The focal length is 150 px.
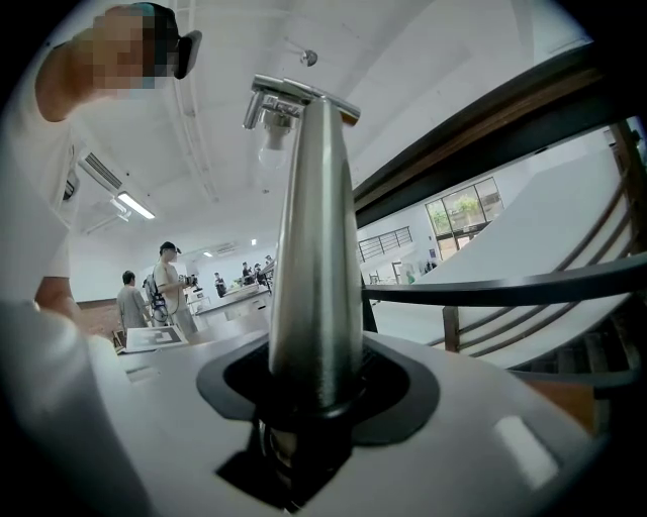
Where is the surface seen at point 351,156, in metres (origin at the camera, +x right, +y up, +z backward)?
(0.838, 2.853, -3.856)

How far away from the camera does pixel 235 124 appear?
189.1 centimetres

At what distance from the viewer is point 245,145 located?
243.9cm

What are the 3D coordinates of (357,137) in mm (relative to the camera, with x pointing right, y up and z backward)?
(882, 2944, -3193)

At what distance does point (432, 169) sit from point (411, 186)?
3.9 cm

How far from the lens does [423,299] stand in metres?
0.24

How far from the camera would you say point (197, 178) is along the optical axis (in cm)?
257.9

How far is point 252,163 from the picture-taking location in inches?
118.04

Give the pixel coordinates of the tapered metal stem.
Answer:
(316, 242)

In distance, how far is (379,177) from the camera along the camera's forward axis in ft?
0.76

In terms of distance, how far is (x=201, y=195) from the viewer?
125.60 inches

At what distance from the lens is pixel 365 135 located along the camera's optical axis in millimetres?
3154
